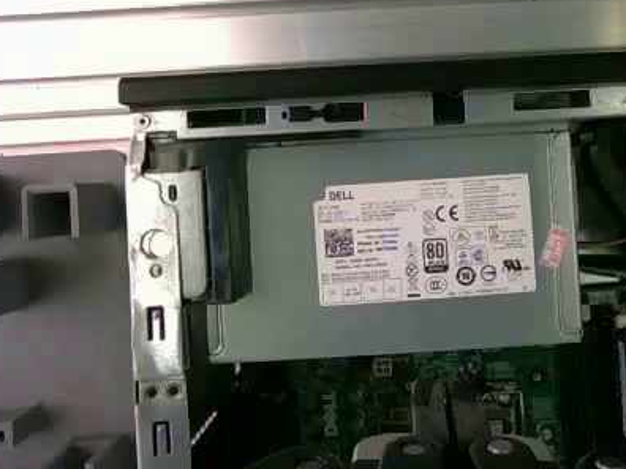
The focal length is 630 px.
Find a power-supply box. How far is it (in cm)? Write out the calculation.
Location: (400, 250)
Endpoints: (250, 251), (575, 233)
Span in pixels = sqrt((575 - 250)**2 + (251 - 233)**2) = 325 px
Real span ~ 11.5 cm
Depth = focal length * real span / span in pixels = 630 * 11.5 / 325 = 22.3 cm
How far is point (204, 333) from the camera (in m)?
0.217
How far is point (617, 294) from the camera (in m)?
0.364
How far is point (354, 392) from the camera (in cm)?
35.7
